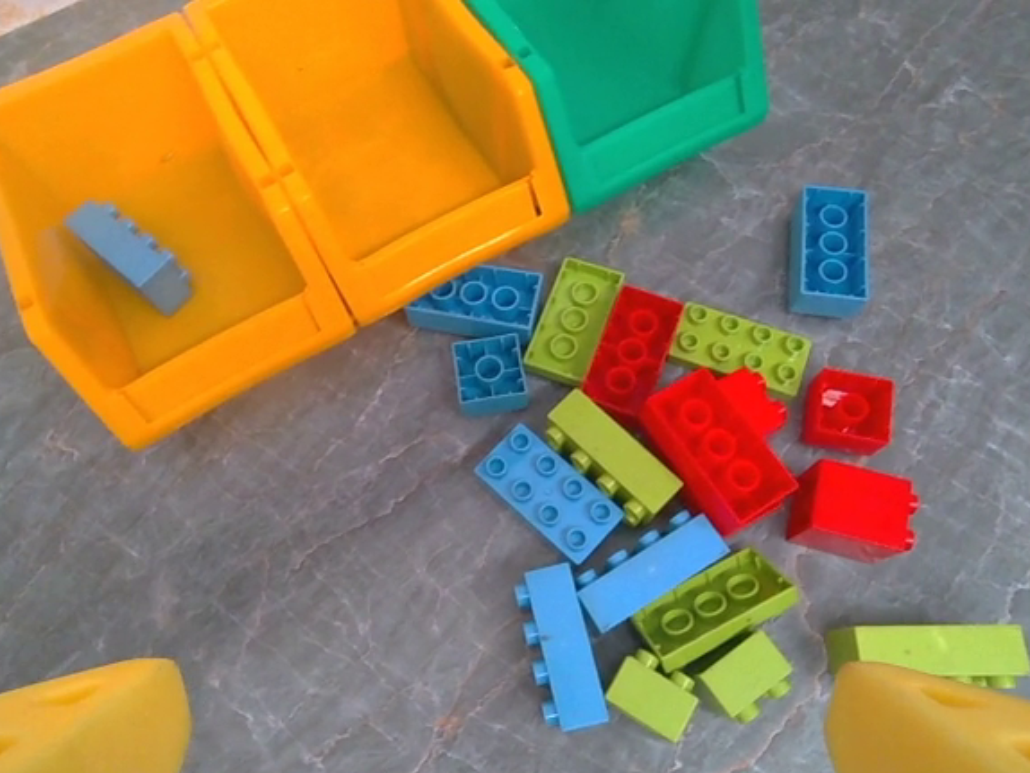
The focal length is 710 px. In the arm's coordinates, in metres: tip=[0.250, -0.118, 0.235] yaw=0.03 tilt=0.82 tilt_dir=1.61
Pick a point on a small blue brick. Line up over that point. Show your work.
Small blue brick: pixel (641, 574)
Going straight down, the gripper lands at: (520, 699)
Error right in the image ≈ 0.050 m
Error up in the image ≈ 0.049 m
Image right, in the arm's axes = (cos(yaw), sin(yaw)) = (cos(0.03), sin(0.03)) = (1.000, 0.030)
Image up, in the arm's axes = (-sin(yaw), cos(yaw)) = (-0.030, 1.000)
Move = error right × image right + error up × image up = 0.050 × (1.000, 0.030) + 0.049 × (-0.030, 1.000) = (0.049, 0.051) m
Target = tip + move = (0.250, -0.118) + (0.049, 0.051) = (0.299, -0.067) m
Length of the move = √(0.049² + 0.051²) = 0.071 m
Already lined up (within 0.02 m)? 0.071 ≥ 0.02, so no
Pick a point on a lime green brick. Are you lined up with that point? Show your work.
Lime green brick: pixel (722, 341)
Going straight down, the gripper lands at: (520, 699)
Error right in the image ≈ 0.102 m
Error up in the image ≈ 0.164 m
Image right, in the arm's axes = (cos(yaw), sin(yaw)) = (cos(0.03), sin(0.03)) = (1.000, 0.030)
Image up, in the arm's axes = (-sin(yaw), cos(yaw)) = (-0.030, 1.000)
Move = error right × image right + error up × image up = 0.102 × (1.000, 0.030) + 0.164 × (-0.030, 1.000) = (0.097, 0.167) m
Target = tip + move = (0.250, -0.118) + (0.097, 0.167) = (0.347, 0.049) m
Length of the move = √(0.097² + 0.167²) = 0.193 m
Lined up (within 0.02 m)? 0.193 ≥ 0.02, so no
